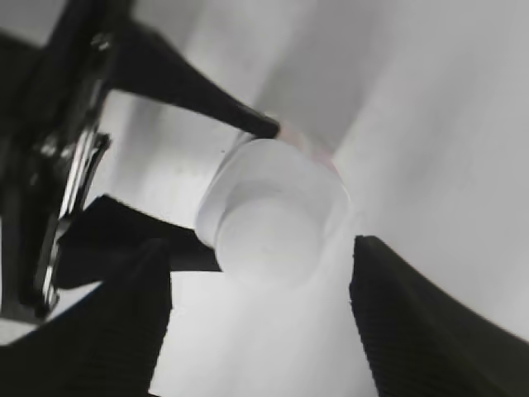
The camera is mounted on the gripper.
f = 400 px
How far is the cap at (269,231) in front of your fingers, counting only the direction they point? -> About 2.3 centimeters
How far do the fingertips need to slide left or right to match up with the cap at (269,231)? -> Right: 0.3 centimeters
